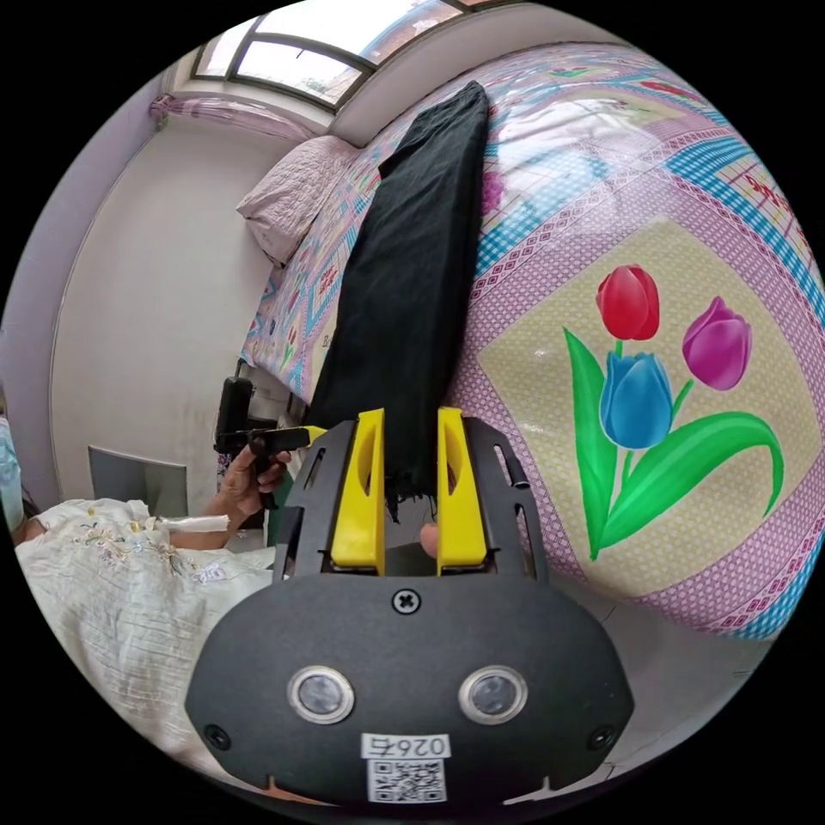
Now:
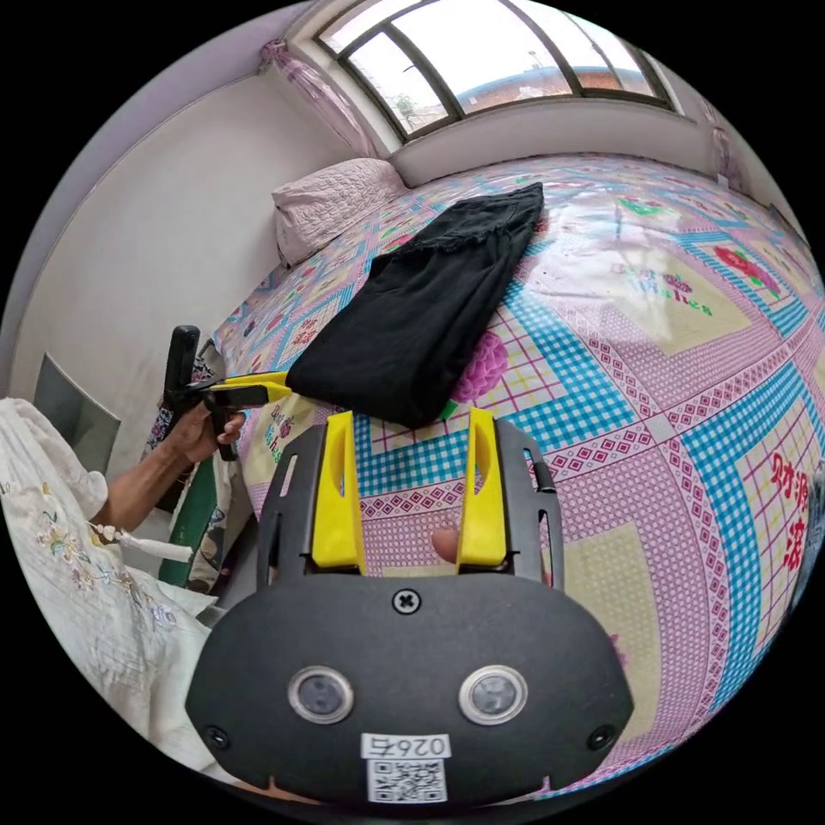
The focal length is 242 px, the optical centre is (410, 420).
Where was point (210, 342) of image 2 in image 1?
[242, 361]
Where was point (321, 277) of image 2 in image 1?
[319, 246]
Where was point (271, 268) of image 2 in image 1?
[268, 273]
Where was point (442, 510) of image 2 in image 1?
[511, 278]
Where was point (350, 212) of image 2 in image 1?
[317, 191]
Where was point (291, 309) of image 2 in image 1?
[304, 283]
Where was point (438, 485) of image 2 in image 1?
[498, 266]
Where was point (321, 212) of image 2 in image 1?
[291, 203]
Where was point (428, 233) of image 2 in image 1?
[397, 161]
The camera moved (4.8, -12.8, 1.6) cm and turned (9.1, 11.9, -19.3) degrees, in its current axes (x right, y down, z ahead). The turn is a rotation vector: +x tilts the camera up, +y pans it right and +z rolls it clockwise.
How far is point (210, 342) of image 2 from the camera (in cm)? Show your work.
Same point in image 1: (242, 361)
Lens distortion: too large to triangulate
Depth: about 159.6 cm
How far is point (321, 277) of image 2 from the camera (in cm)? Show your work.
Same point in image 1: (319, 246)
Lens distortion: too large to triangulate
Depth: about 85.3 cm
